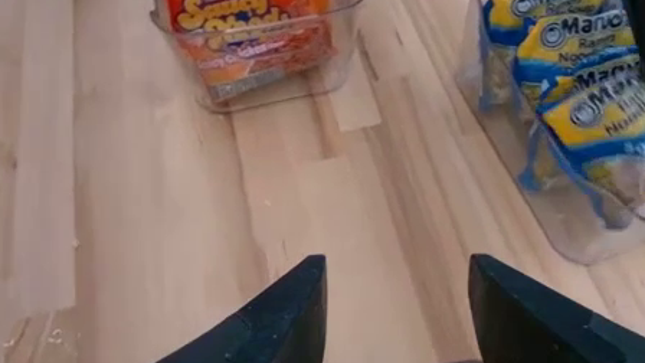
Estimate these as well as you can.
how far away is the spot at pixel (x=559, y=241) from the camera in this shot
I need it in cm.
38.4 centimetres.
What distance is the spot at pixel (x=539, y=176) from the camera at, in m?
0.385 metres.
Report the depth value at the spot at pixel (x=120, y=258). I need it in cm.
38.1 centimetres.
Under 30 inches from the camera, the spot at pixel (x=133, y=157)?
Yes.
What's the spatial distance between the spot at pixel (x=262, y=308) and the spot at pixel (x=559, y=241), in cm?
37.6 centimetres.
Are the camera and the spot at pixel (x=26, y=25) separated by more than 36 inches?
No.
